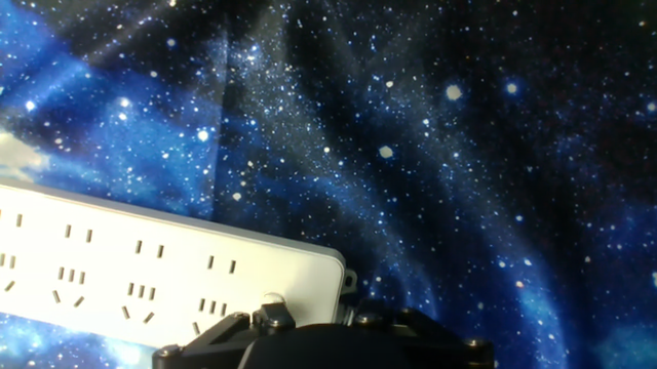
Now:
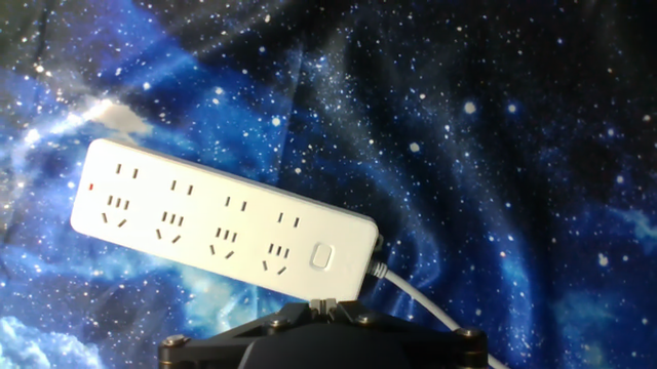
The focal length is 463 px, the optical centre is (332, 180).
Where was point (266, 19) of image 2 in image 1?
[171, 3]
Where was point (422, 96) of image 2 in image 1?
[389, 84]
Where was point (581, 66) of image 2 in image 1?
[600, 22]
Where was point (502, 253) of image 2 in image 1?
[519, 283]
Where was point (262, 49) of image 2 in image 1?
[171, 43]
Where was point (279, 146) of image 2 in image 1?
[210, 166]
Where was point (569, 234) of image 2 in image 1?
[607, 249]
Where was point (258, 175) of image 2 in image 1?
[186, 207]
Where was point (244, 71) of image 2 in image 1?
[153, 73]
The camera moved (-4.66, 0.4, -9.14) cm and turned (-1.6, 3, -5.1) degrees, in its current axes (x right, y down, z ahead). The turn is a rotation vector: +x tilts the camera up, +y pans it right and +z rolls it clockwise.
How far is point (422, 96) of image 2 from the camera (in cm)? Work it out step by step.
Match in image 1: (389, 84)
Lens distortion: small
Corrected for the turn = (389, 84) rotated by (1.6, -3, 5.1) degrees = (374, 75)
Shift in x = 374 - 422 = -48 px
Pixels from centre = 374 - 332 = 42 px
Depth = (focal length * move right - pixels from centre * move ahead) / shift = (463 * (-4.66) - 42 * (-9.14)) / (-48) = (-2157.58 - (-383.88)) / (-48) = -1773.7 / (-48) = 37.0 cm
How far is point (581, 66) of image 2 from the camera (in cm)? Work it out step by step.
Match in image 1: (600, 22)
Lens distortion: small
Corrected for the turn = (600, 22) rotated by (1.6, -3, 5.1) degrees = (584, 35)
Shift in y = 35 - 66 = -31 px
Pixels from centre = 35 - 180 = -145 px
Depth = (focal length * move down - pixels from centre * move ahead) / shift = (463 * 0.4 - (-145) * (-9.14)) / (-31) = (185.2 - 1325.3) / (-31) = -1140.1 / (-31) = 36.8 cm
